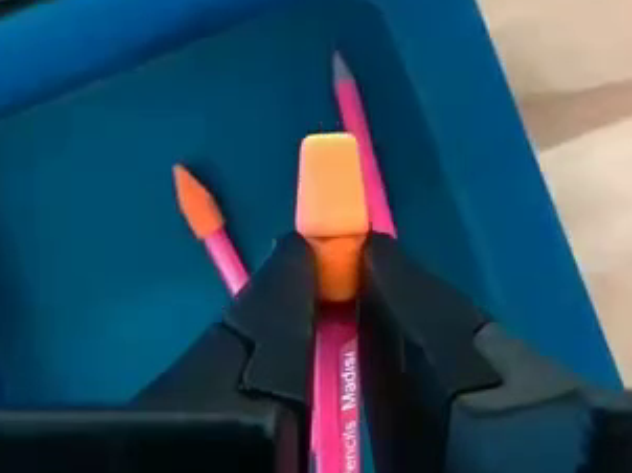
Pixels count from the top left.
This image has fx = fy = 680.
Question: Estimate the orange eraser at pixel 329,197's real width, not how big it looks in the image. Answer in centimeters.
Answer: 1.0 cm

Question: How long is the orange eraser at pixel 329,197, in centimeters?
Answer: 2.5 cm

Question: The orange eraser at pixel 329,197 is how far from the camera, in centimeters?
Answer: 9.9 cm

